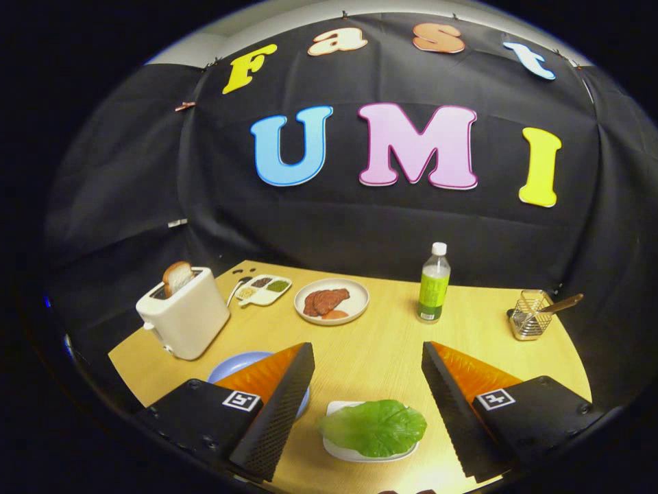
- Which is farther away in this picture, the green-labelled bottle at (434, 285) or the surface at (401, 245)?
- the surface at (401, 245)
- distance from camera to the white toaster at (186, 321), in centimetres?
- 38.1 centimetres
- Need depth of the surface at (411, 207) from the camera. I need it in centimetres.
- 62.7 centimetres
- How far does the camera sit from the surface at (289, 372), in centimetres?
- 10.1 centimetres
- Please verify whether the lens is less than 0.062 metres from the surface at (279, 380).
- no
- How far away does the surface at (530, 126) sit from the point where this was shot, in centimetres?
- 37.0 centimetres
